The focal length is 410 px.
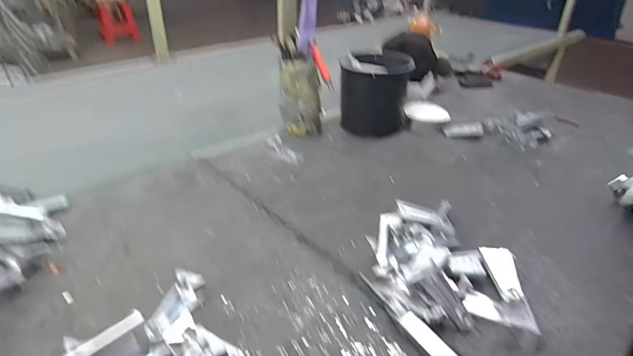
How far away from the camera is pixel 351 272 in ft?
2.047

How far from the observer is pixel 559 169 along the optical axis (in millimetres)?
874

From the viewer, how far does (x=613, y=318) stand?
0.565 metres

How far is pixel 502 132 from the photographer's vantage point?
1047 millimetres

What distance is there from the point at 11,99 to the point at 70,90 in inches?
7.24

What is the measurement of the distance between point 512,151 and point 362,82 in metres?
0.400

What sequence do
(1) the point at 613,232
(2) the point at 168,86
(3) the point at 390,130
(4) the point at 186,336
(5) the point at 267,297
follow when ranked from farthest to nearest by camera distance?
(2) the point at 168,86 → (3) the point at 390,130 → (1) the point at 613,232 → (5) the point at 267,297 → (4) the point at 186,336

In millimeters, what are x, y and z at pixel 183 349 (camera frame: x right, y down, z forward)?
(-162, 209, 504)

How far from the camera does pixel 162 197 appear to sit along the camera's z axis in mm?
786

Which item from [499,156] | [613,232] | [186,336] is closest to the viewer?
[186,336]

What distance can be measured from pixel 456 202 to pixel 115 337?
632 mm

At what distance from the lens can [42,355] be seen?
0.505m

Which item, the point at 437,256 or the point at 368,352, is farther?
the point at 437,256

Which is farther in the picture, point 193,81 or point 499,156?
point 193,81

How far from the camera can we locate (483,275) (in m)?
0.594

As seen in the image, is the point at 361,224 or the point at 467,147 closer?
the point at 361,224

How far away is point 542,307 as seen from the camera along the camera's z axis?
580 millimetres

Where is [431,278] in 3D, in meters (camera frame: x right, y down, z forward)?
(0.153, 0.134, 0.547)

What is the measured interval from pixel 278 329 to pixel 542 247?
454 millimetres

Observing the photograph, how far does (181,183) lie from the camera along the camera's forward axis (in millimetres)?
825

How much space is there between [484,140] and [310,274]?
0.642m

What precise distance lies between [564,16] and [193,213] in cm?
202.0

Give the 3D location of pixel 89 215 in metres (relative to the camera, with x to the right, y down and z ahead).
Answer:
(-0.412, 0.069, 0.749)
